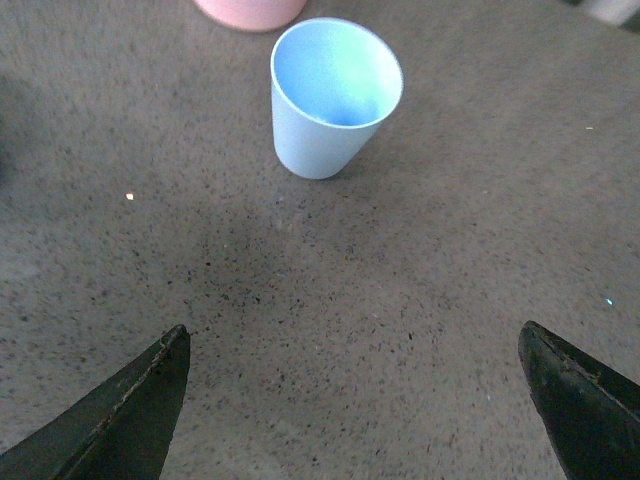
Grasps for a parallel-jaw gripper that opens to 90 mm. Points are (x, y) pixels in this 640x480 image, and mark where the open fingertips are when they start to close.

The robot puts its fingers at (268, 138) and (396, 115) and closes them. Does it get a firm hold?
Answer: Yes

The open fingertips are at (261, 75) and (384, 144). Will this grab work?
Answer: Yes

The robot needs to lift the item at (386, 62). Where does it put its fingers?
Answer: [[260, 74], [392, 129]]

